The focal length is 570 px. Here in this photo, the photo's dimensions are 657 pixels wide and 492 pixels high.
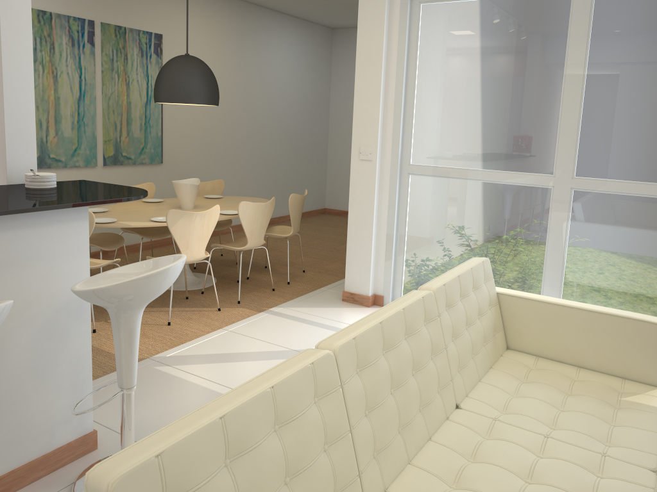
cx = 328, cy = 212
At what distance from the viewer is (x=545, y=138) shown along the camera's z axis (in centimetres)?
423

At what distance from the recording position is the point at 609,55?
3.95 m

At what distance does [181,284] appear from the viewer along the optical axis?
542 cm

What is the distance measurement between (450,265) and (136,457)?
3889mm

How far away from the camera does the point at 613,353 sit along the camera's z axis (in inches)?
107

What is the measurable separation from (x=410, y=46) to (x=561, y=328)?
9.00 ft

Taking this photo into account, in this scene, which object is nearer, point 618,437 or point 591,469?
point 591,469

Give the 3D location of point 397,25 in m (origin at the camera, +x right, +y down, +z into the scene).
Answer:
(0.57, -1.54, 4.68)

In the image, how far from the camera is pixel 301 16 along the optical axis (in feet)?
28.7

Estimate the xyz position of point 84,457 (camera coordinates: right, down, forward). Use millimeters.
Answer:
(-1133, 1139, 2635)

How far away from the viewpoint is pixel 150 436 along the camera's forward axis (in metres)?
1.19

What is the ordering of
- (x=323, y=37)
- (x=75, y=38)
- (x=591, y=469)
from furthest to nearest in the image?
(x=323, y=37) → (x=75, y=38) → (x=591, y=469)

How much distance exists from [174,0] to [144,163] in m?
1.97

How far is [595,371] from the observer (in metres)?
2.78

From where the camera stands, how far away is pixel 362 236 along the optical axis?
497cm

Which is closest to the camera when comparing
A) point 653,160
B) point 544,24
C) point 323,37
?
point 653,160

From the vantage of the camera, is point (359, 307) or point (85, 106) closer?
point (359, 307)

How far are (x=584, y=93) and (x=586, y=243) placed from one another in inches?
42.6

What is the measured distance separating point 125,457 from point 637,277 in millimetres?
3874

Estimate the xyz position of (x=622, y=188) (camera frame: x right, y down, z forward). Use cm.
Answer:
(206, -17, 398)

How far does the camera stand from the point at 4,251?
7.32 feet

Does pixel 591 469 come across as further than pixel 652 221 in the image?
No

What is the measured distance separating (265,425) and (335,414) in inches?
11.9
